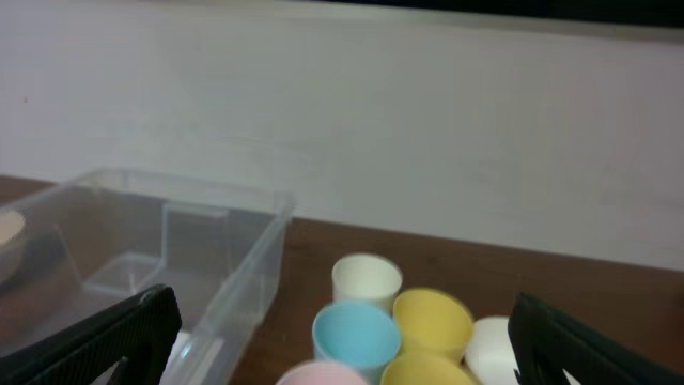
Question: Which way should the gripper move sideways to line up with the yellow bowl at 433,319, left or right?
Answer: Right

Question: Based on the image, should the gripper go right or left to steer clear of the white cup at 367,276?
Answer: Left

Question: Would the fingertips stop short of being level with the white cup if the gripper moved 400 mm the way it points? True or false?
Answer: False

